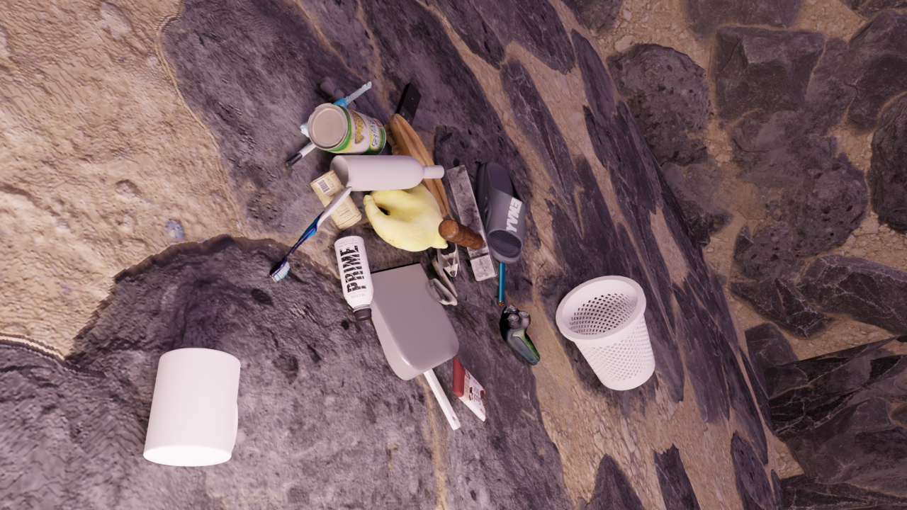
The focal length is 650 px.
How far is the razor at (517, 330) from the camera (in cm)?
121.2
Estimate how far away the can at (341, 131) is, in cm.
95.9
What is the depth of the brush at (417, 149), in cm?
112.6
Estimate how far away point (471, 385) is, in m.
1.01
